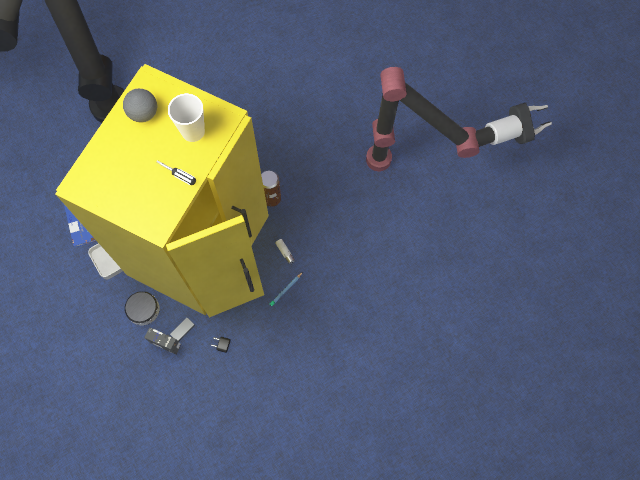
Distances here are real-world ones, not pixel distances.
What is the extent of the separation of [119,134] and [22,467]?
2.927 feet

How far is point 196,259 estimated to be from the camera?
1.448m

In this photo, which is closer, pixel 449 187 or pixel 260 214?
pixel 260 214

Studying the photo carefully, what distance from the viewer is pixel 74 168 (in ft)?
4.603

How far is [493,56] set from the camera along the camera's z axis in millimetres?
2138

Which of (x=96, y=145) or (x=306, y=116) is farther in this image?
(x=306, y=116)

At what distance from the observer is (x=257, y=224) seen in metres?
1.888

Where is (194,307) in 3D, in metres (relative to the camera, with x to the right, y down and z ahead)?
(-0.324, 0.174, 1.836)

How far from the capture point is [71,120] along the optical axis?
2.060 m

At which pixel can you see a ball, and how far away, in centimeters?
(140,105), 138.1 centimeters

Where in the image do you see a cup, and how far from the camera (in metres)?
(187,113), 1.407 metres

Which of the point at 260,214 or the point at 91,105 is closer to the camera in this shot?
the point at 260,214

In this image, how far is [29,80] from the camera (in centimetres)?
210.3

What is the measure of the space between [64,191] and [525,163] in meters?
1.260

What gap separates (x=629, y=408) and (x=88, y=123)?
1659 mm

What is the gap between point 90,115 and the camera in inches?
81.32

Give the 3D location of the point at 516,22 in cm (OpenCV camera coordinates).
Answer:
(60.2, -66.6, 217.9)

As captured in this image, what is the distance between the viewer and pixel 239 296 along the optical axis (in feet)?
5.924

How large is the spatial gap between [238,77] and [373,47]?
0.417 m
